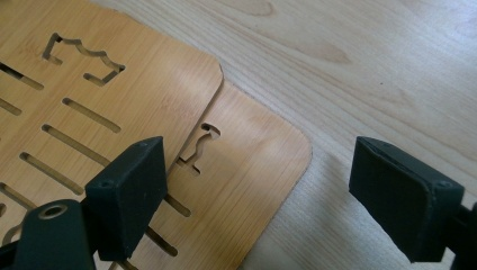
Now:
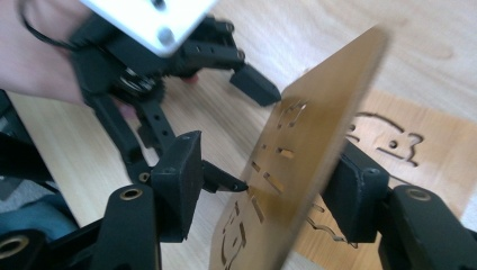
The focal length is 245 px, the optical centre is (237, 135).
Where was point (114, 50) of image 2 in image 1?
out of view
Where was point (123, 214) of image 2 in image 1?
on the gripper
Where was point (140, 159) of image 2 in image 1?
moved
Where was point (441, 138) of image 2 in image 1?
[254, 119]
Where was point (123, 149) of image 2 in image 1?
moved
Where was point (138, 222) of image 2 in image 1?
on the gripper
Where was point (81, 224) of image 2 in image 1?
out of view
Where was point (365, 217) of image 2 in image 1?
on the gripper
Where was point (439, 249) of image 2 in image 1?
on the gripper
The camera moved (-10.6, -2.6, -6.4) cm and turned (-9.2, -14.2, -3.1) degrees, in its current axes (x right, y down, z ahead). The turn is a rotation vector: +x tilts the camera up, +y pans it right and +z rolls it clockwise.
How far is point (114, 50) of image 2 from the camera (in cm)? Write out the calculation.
Match in image 1: out of view, so can't triangulate
Estimated depth ≈ 12.1 cm
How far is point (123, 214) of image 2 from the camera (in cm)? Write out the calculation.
Match in image 1: it moves with the camera, so can't triangulate
Estimated depth ≈ 6.0 cm
